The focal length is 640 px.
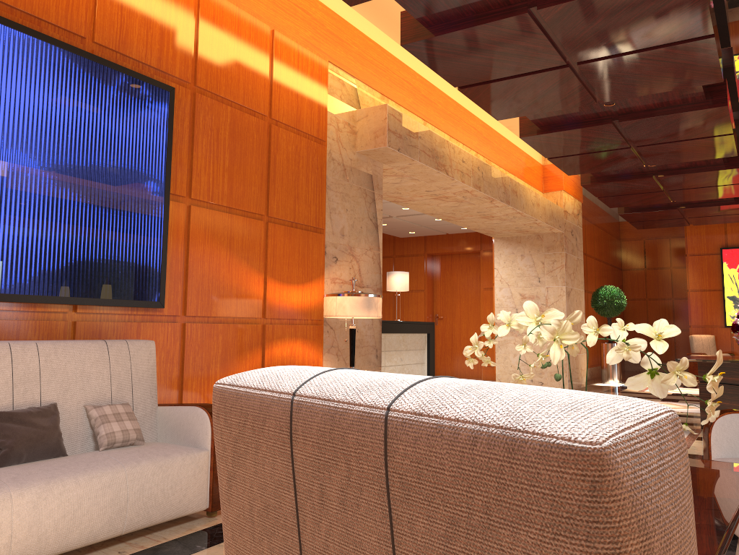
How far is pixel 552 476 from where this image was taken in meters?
0.40

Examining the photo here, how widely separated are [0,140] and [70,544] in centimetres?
197

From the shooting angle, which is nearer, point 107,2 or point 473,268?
point 107,2

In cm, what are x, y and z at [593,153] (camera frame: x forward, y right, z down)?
(822, 288, -126)

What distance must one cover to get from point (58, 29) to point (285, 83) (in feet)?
6.56

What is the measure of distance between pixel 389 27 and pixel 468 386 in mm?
6710

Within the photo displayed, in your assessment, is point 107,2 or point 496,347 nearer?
point 107,2

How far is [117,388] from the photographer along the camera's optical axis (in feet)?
11.3

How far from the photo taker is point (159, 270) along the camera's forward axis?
4048mm

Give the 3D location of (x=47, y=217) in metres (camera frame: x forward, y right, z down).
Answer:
(3.43, -1.73, -0.18)

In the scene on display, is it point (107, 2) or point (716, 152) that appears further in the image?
point (716, 152)

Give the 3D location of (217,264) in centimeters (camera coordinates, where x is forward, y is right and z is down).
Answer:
(454, -108, 9)

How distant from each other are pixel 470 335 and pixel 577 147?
6.62 m

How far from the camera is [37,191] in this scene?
339 centimetres

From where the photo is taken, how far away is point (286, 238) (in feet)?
17.1

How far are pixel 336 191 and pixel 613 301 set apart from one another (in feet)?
28.3

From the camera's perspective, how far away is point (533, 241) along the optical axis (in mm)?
11530

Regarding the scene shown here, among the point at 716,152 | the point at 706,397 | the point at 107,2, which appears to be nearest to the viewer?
the point at 107,2

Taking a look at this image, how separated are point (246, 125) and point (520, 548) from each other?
473cm

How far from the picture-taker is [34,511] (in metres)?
2.58

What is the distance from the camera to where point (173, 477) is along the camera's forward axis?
318 cm

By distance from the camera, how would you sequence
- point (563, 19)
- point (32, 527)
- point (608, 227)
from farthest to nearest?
point (608, 227)
point (563, 19)
point (32, 527)

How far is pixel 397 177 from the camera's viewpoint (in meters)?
7.29
